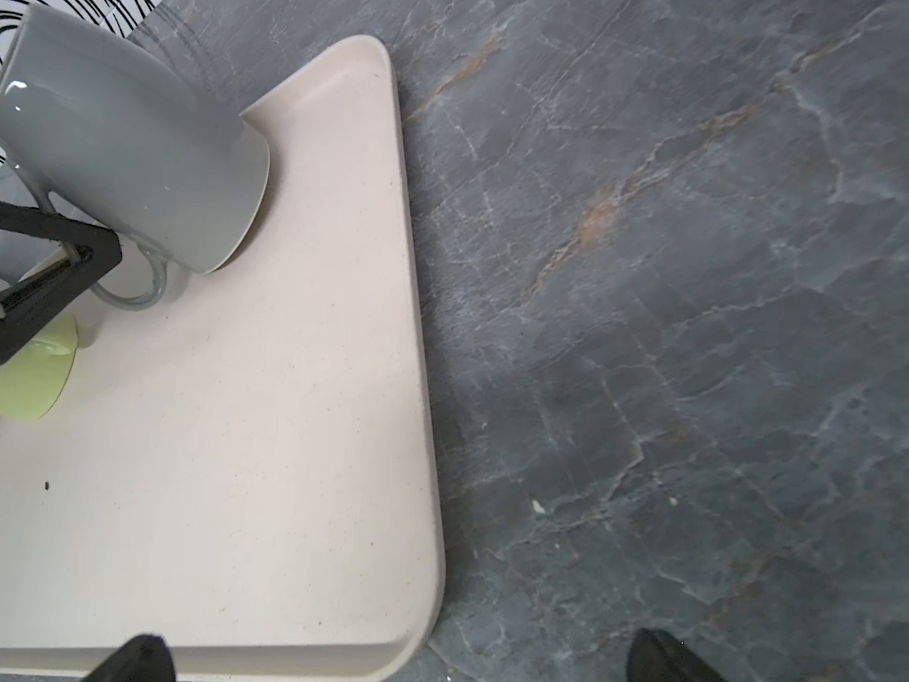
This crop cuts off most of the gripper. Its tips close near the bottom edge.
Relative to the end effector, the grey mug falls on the left.
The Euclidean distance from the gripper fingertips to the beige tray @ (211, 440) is seventeen centimetres.
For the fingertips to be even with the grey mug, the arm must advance seventeen centimetres.
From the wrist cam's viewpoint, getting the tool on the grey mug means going up.
